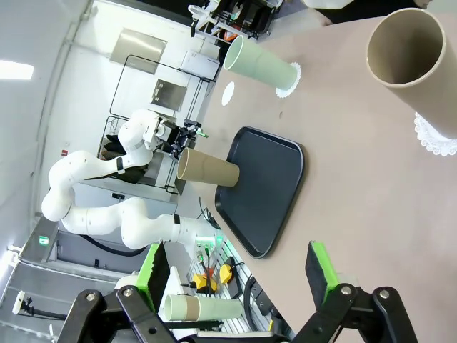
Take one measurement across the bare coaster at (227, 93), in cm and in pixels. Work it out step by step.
Physical span ≈ 10.0 cm
Opposite edges: (223, 106), (232, 81)
Span in the image = √((232 - 223)² + (106 - 81)²) = 27 px
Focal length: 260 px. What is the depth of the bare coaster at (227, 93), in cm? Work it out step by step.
Distance from the camera = focal length × physical span / span in the image = 260 × 10.0 / 27 = 96.3 cm
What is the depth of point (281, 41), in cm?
66.2
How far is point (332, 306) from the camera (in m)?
0.085
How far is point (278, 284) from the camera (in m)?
0.474
